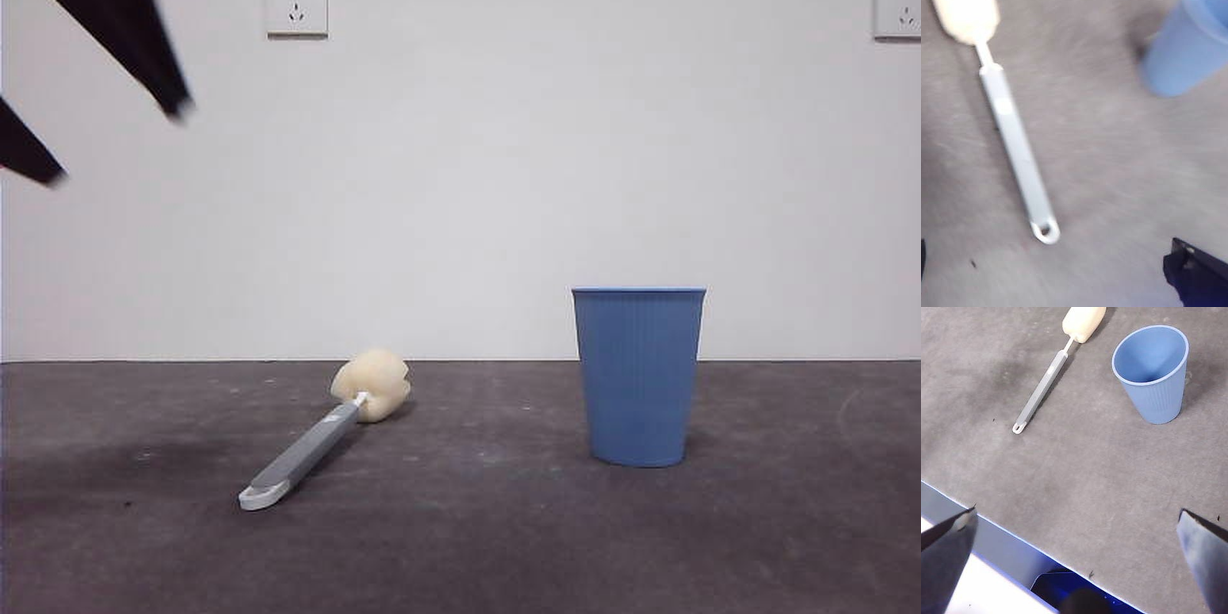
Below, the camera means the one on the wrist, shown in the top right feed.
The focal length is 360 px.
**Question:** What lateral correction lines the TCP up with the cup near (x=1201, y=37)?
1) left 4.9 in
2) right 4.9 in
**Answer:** 2)

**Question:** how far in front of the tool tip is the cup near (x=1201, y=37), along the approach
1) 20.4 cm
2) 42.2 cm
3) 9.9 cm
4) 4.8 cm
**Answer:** 1)

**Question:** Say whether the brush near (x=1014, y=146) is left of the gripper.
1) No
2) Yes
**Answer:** 2)

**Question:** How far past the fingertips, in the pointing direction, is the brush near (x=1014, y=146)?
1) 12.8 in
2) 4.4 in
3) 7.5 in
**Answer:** 3)

